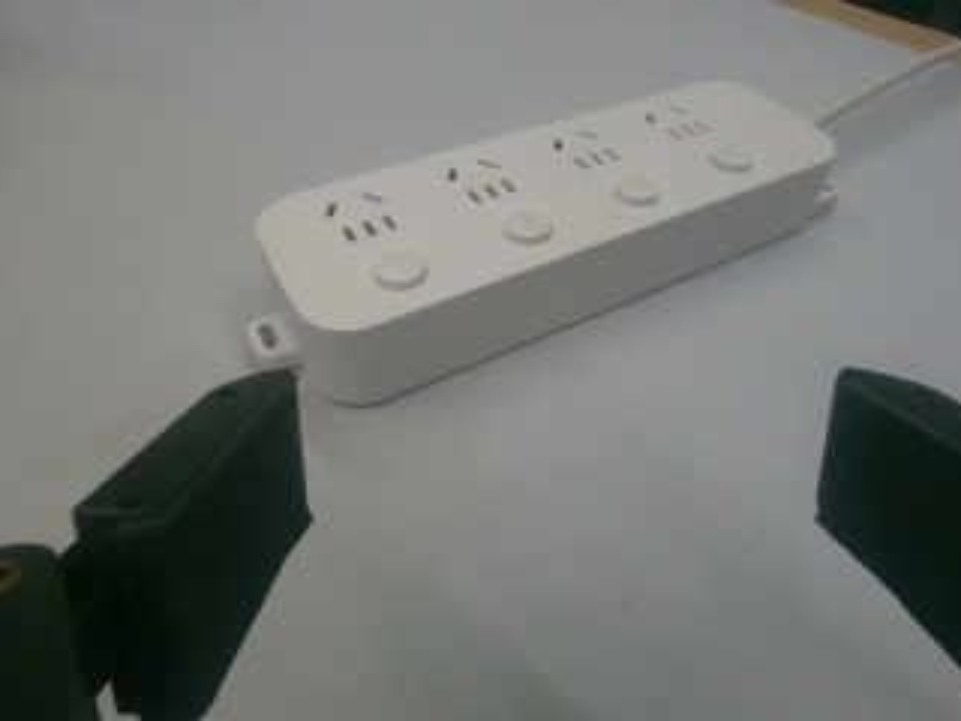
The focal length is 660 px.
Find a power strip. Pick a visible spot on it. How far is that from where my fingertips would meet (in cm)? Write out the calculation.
Where the fingertips would meet: pixel (540, 398), depth: about 11.2 cm
Power strip: pixel (442, 256), depth: about 18.7 cm
Ahead = object depth - fingertip depth = 18.7 - 11.2 = 7.5 cm
Right of the fingertips: about -2.2 cm
Down from the fingertips: about -3.6 cm
Straight-line distance = sqrt(ahead^2 + right^2 + down^2) = sqrt(7.5^2 + (-2.2)^2 + (-3.6)^2) = 8.6 cm
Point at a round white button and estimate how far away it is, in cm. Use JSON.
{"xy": [403, 265], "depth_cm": 18.2}
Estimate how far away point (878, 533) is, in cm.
8.6
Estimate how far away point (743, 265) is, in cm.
23.9
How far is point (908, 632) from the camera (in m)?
0.15
